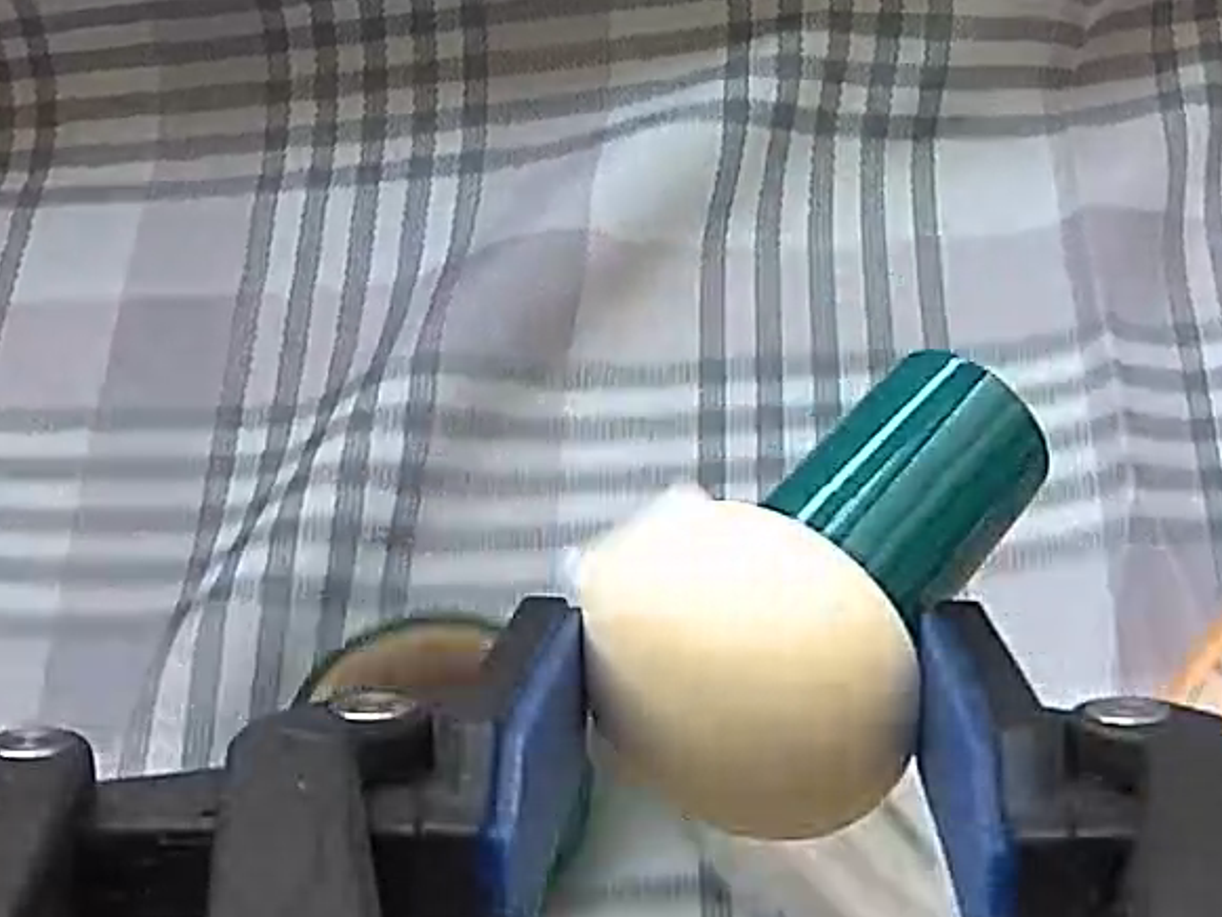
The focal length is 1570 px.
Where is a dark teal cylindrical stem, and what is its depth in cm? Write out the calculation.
Location: (899, 482)
Edges: (847, 409), (994, 547)
Apparent size = sqrt((994 - 847)^2 + (547 - 409)^2) = 202 px
True size ≈ 2.1 cm
Depth = focal length * true size / apparent size = 1570 * 2.1 / 202 = 16.3 cm
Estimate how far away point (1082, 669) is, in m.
0.254
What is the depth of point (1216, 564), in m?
0.270
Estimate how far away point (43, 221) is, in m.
0.304
